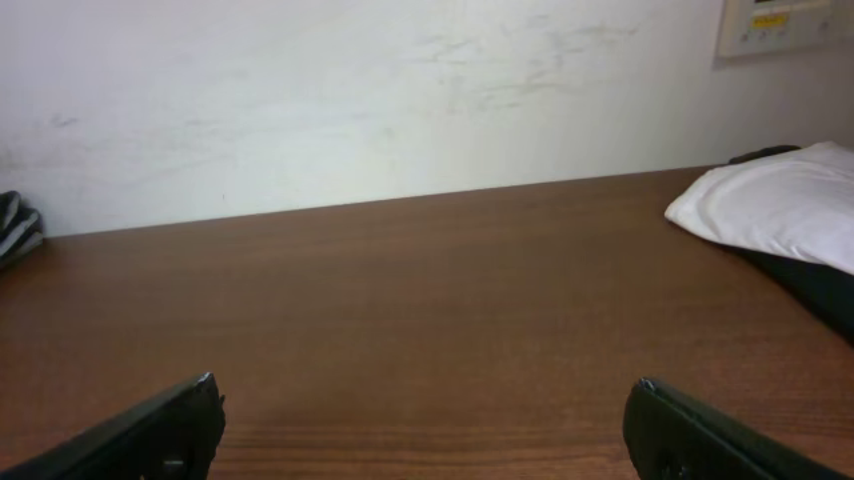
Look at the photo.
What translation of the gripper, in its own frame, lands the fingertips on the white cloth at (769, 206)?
right 32.1 centimetres, down 6.7 centimetres, forward 30.7 centimetres
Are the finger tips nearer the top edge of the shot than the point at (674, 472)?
yes
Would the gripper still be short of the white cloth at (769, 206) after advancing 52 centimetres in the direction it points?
no
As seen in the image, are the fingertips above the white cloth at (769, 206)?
no
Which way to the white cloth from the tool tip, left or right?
right
